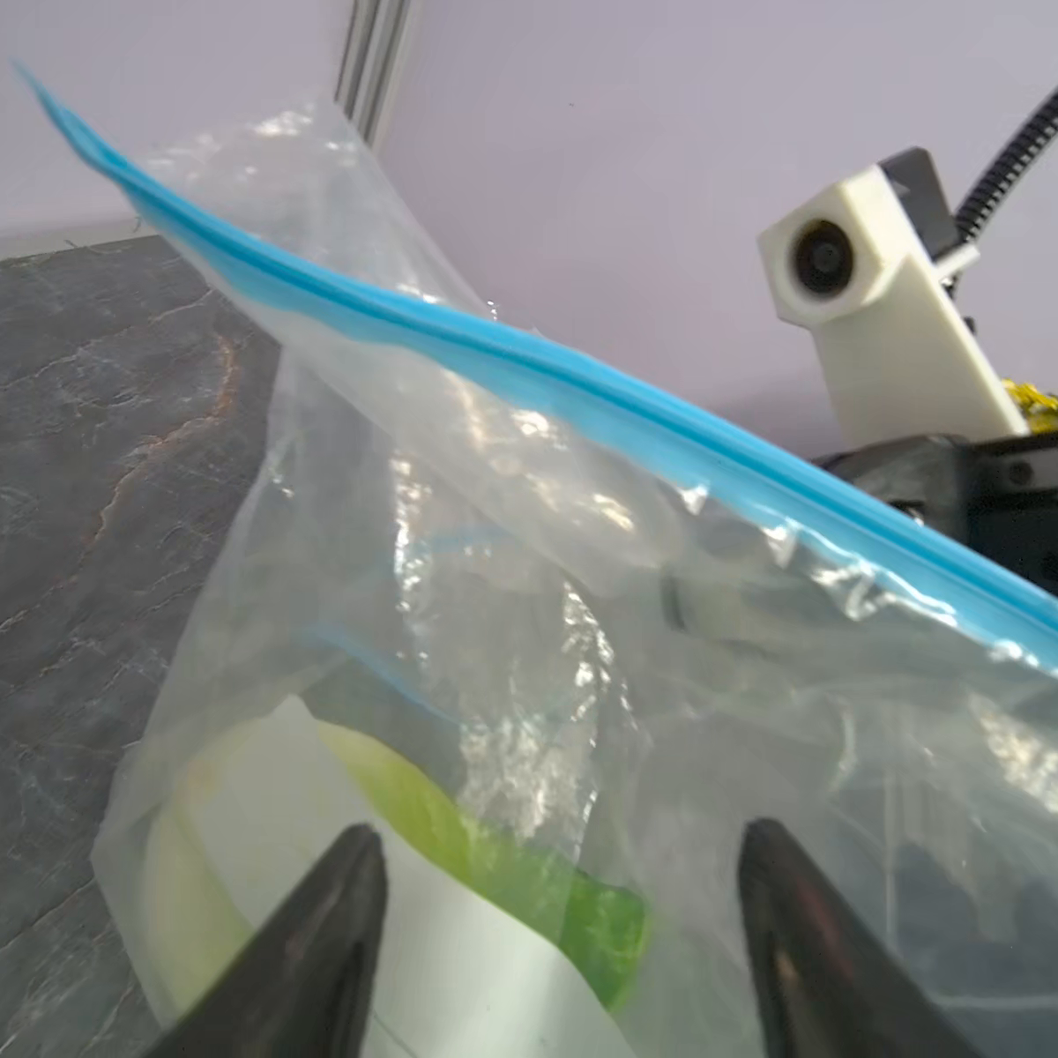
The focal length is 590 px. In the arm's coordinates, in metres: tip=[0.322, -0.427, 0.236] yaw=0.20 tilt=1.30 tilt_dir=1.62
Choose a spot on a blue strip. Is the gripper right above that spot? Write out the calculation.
Blue strip: at (611, 376)
Where the gripper would land: (292, 1042)
Error right in the image ≈ -0.016 m (measured parallel to the ground, though from here the point appears right of the landing spot)
Error up in the image ≈ 0.049 m
Image right, in the arm's axes = (cos(yaw), sin(yaw)) = (cos(0.20), sin(0.20)) = (0.980, 0.199)
Image up, in the arm's axes = (-sin(yaw), cos(yaw)) = (-0.199, 0.980)
Move = error right · image right + error up · image up = -0.016 · (0.980, 0.199) + 0.049 · (-0.199, 0.980) = (-0.025, 0.045) m
New position = tip + move = (0.322, -0.427) + (-0.025, 0.045) = (0.297, -0.382) m
Length of the move = √((-0.025)² + 0.045²) = 0.051 m
Lined up (within 0.02 m)? 0.051 ≥ 0.02, so no
